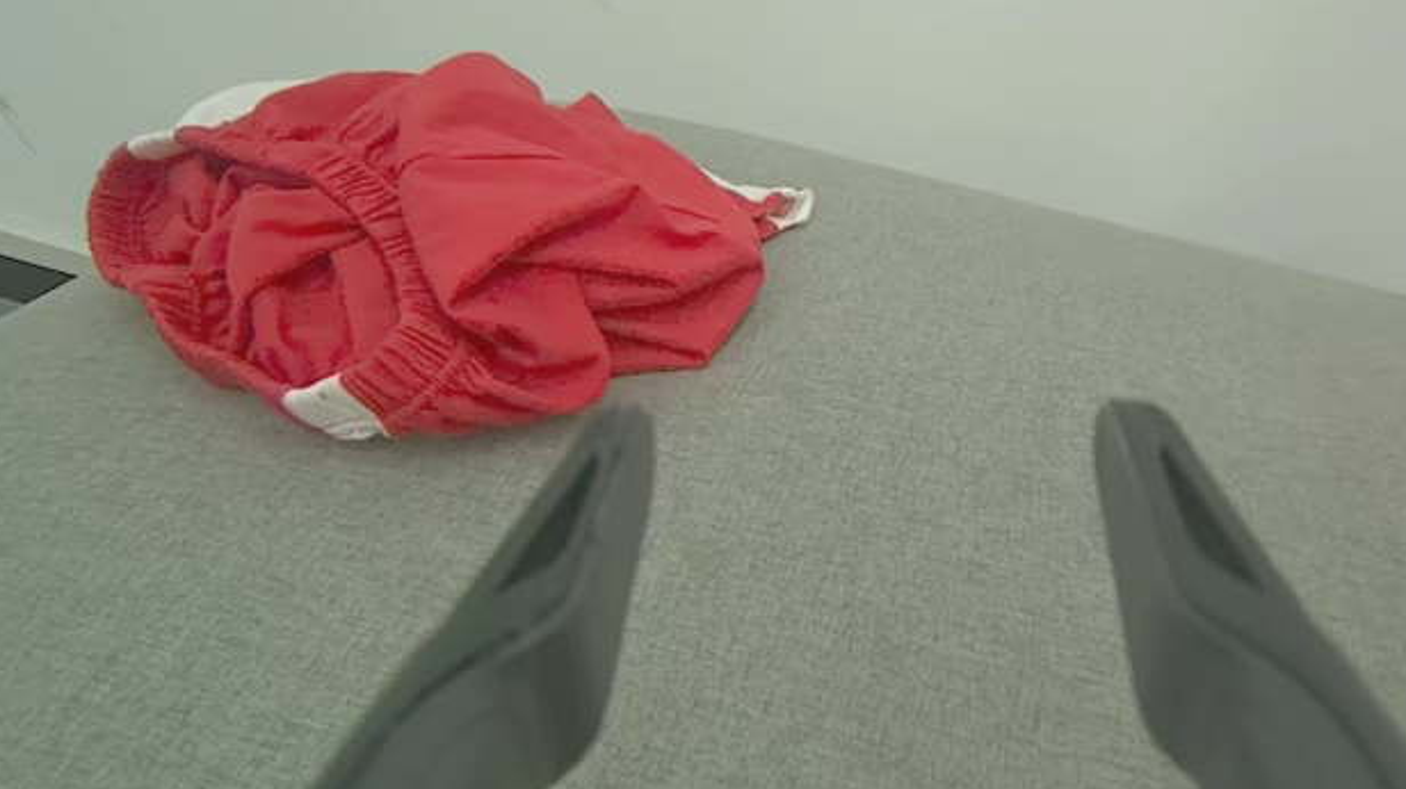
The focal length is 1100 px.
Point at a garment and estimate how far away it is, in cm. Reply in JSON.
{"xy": [416, 249], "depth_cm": 29.5}
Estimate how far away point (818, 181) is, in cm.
48.4
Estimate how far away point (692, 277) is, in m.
0.326
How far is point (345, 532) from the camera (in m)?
0.260
